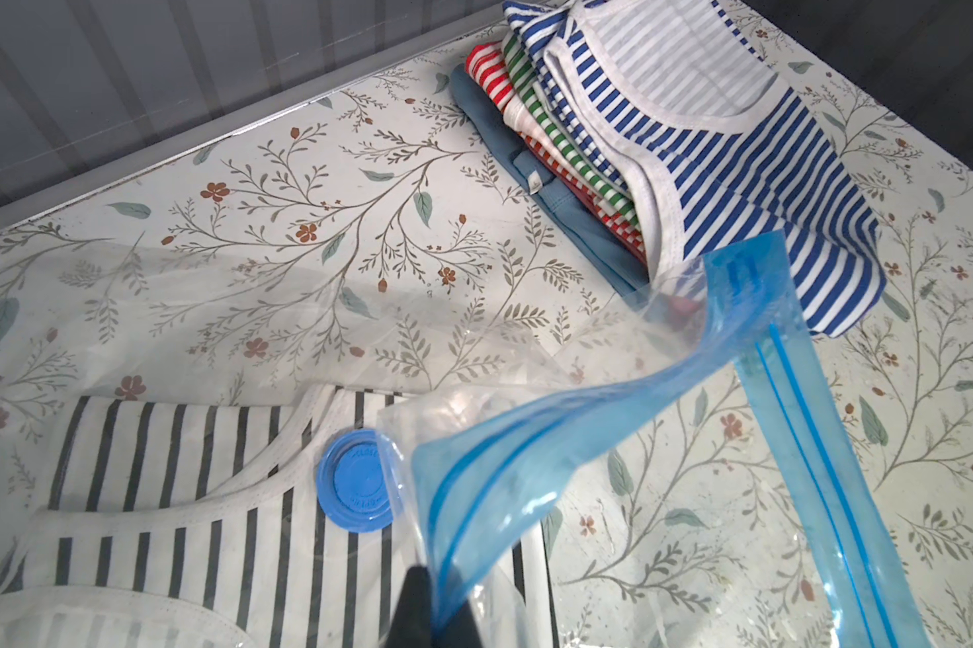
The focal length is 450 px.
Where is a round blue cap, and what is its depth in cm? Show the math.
Location: (348, 479)
Edges: (317, 490), (383, 477)
Span in the image = √((383 - 317)² + (490 - 477)²) = 67 px
Real span ≈ 3.6 cm
Depth = focal length · real span / span in the image = 450 · 3.6 / 67 = 24.2 cm
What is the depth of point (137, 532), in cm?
23.3
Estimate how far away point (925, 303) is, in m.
0.355
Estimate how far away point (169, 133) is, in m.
0.367
